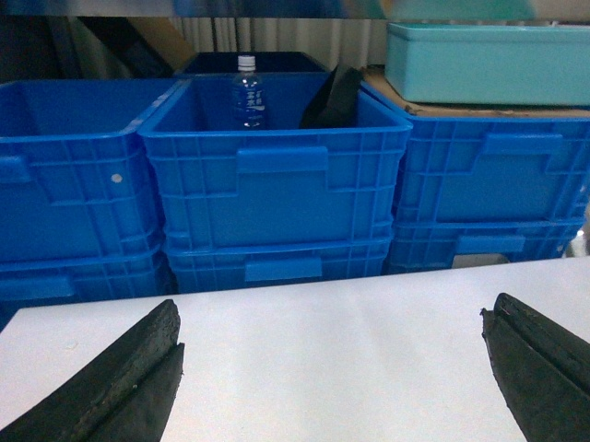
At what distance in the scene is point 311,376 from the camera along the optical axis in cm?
38.5

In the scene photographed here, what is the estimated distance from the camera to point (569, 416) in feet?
0.252

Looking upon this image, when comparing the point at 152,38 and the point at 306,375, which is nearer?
the point at 306,375

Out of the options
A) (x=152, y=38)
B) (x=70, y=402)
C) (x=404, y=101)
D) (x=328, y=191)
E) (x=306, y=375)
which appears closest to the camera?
(x=70, y=402)

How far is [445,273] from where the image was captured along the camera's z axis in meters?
0.529

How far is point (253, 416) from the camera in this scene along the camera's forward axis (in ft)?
1.131

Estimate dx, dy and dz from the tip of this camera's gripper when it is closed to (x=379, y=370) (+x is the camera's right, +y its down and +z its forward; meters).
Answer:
(0.071, 0.127, 0.291)

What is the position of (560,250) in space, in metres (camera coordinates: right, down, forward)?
(0.417, 0.036, 0.602)

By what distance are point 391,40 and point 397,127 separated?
25.3 centimetres

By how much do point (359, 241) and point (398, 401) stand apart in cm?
21.1

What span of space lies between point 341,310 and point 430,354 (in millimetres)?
114

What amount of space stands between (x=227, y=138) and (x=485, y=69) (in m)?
0.384

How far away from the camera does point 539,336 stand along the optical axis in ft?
0.274

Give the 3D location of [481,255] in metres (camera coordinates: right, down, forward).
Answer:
(0.280, 0.042, 0.585)

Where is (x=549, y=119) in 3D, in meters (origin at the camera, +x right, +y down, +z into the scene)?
(0.322, -0.144, 0.484)

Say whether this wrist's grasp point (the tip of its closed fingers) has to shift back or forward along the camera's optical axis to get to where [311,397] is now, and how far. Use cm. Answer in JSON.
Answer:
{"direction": "forward", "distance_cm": 26.3}

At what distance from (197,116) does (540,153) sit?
23.30 inches

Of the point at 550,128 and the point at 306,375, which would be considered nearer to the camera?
the point at 306,375

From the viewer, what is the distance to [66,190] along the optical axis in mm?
413

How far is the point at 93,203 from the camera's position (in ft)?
1.387

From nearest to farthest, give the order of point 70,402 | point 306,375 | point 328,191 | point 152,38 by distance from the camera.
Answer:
point 70,402 → point 306,375 → point 328,191 → point 152,38

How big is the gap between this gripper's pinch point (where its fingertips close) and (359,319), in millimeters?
369

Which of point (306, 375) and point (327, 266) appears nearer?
point (306, 375)

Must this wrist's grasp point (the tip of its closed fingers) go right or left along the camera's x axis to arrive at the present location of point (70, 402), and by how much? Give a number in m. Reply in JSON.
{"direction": "left", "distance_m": 0.049}

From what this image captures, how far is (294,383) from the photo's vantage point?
1.235 feet

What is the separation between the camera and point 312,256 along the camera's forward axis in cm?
50.9

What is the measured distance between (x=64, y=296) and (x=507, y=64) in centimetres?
68.0
